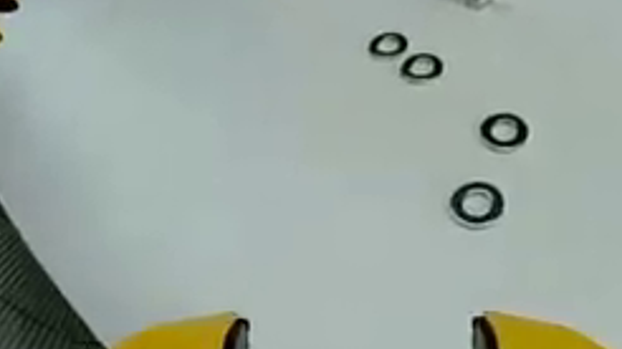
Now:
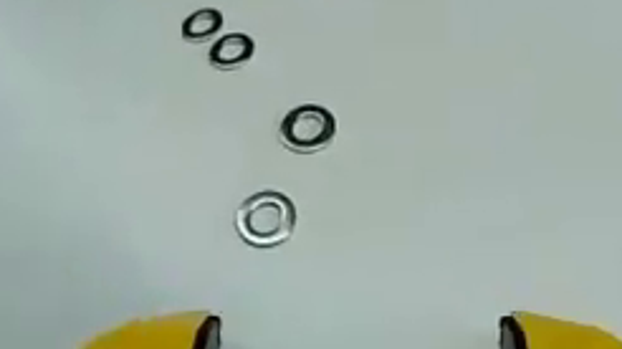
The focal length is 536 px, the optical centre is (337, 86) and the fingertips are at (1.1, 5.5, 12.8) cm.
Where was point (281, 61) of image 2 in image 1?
[469, 78]
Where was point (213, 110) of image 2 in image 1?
[410, 116]
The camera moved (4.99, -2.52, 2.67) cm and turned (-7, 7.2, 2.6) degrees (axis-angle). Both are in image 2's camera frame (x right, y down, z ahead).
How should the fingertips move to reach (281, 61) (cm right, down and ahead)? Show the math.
Same point in image 1: (469, 78)
Lens distortion: small
Without the rotation = (469, 78) rotated by (7, -7.2, -2.6) degrees = (398, 8)
Shift in x = 398 - 281 = 117 px
Pixels from centre = 398 - 337 = 61 px
Depth = (focal length * move right - pixels from centre * move ahead) / shift = (536 * 4.99 - 61 * 2.67) / 117 = (2674.64 - 162.87) / 117 = 2511.77 / 117 = 21.5 cm
Right of the camera = (x - centre x) * depth / focal length = (281 - 337) * 21.5 / 536 = -2.2 cm
Down from the camera = (y - centre y) * depth / focal length = (61 - 86) * 21.5 / 536 = -1.0 cm
Offset = (right, down, depth) - fingertips = (-2.2, -1.0, 21.5) - (1.1, 5.5, 12.8) = (-3.3, -6.5, 8.7) cm
Between the fingers? no
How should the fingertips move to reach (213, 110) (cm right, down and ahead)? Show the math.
Same point in image 1: (410, 116)
Lens distortion: small
Without the rotation = (410, 116) rotated by (7, -7.2, -2.6) degrees = (342, 49)
Shift in x = 342 - 213 = 129 px
Pixels from centre = 342 - 337 = 5 px
Depth = (focal length * move right - pixels from centre * move ahead) / shift = (536 * 4.99 - 5 * 2.67) / 129 = (2674.64 - 13.35) / 129 = 2661.29 / 129 = 20.6 cm
Right of the camera = (x - centre x) * depth / focal length = (213 - 337) * 20.6 / 536 = -4.8 cm
Down from the camera = (y - centre y) * depth / focal length = (110 - 86) * 20.6 / 536 = 0.9 cm
Offset = (right, down, depth) - fingertips = (-4.8, 0.9, 20.6) - (1.1, 5.5, 12.8) = (-5.9, -4.6, 7.8) cm
Between the fingers? no
